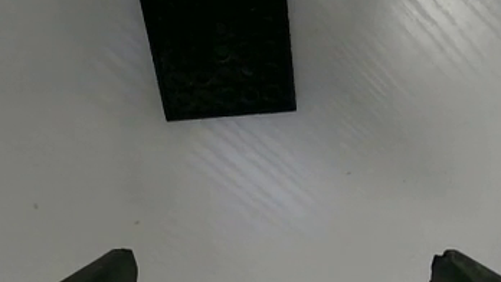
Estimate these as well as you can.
Input: How far forward, along the gripper's axis, is the small black textured square from the tips of the jaws?
Output: approx. 8.1 centimetres
Input: Would the gripper have to move left or right to meet the small black textured square?
Output: left
